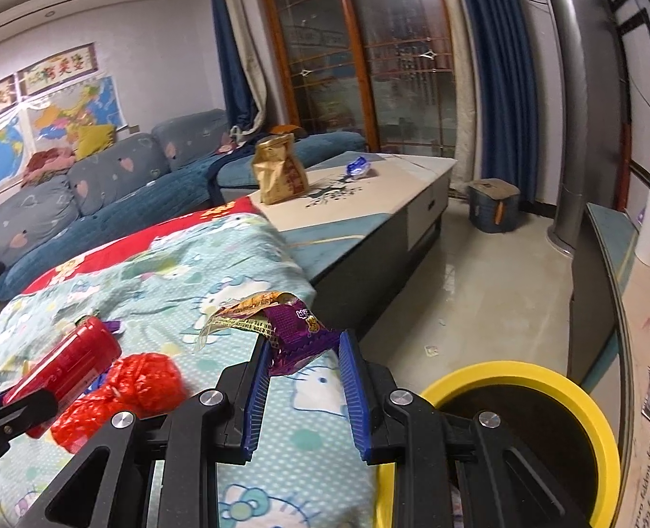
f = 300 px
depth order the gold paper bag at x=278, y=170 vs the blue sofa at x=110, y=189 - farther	the blue sofa
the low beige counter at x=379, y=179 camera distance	1.18 meters
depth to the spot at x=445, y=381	0.27 meters
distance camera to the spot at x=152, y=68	2.28 meters
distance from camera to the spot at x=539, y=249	1.30 meters
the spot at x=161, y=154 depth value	2.39 meters
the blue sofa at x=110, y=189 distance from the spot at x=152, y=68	1.52 meters
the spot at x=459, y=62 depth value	1.35 meters
